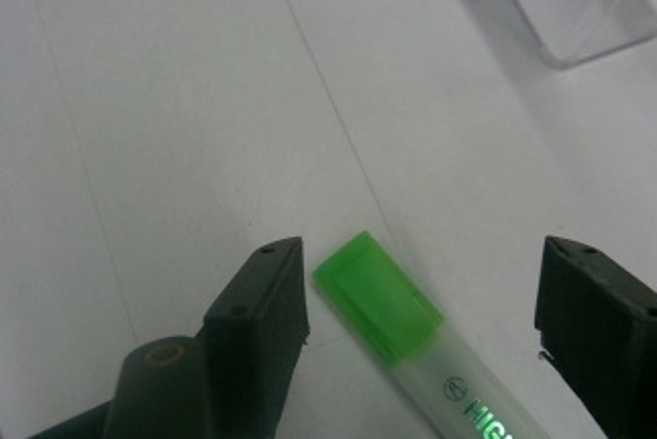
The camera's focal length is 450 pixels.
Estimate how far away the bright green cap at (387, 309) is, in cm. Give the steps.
True size ≈ 4.1 cm
Edges: (337, 253), (424, 350)
Apparent size = √((424 - 337)² + (350 - 253)²) = 130 px
Depth = focal length · true size / apparent size = 450 · 4.1 / 130 = 14.2 cm
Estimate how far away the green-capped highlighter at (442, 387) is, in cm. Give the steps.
True size ≈ 2.4 cm
Edges: (421, 407), (477, 357)
Apparent size = √((477 - 421)² + (407 - 357)²) = 75 px
Depth = focal length · true size / apparent size = 450 · 2.4 / 75 = 14.4 cm
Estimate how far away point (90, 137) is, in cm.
16.0
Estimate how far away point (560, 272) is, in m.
0.09
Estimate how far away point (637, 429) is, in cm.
7.2
